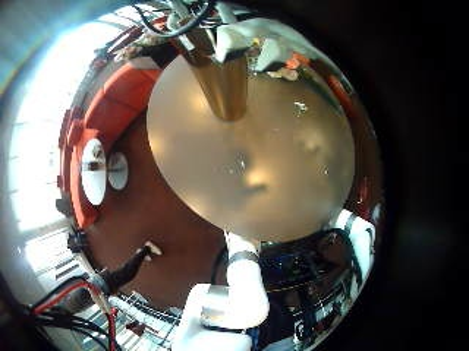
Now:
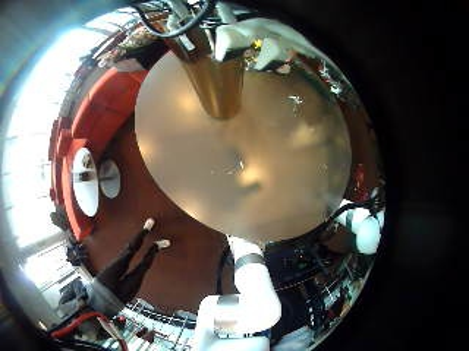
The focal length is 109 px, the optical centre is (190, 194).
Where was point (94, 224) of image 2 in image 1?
[98, 213]
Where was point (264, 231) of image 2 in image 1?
[261, 232]
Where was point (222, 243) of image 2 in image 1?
[220, 243]
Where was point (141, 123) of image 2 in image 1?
[153, 120]
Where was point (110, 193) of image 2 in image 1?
[117, 185]
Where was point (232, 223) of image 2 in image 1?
[233, 221]
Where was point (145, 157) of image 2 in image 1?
[155, 152]
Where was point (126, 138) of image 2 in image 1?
[137, 133]
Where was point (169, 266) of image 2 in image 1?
[167, 262]
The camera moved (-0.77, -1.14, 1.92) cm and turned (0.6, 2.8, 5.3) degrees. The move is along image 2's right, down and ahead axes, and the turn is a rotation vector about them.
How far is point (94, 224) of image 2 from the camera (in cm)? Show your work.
In image 1: (98, 213)
Lens distortion: too large to triangulate
Depth by eye ≈ 196.7 cm
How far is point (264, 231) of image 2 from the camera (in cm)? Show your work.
In image 1: (261, 232)
Lens distortion: too large to triangulate
Depth by eye ≈ 28.5 cm
